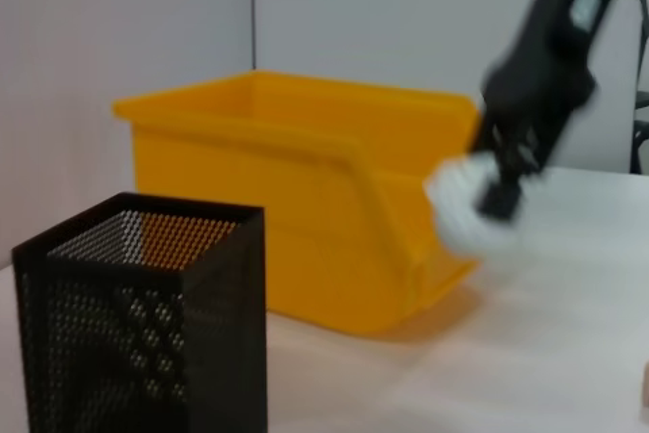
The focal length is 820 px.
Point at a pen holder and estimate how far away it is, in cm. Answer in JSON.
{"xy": [139, 291], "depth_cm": 30.2}
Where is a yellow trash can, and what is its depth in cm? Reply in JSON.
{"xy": [335, 157], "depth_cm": 43.8}
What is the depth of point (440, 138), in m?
0.55
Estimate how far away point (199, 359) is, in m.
0.31
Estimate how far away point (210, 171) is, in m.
0.49
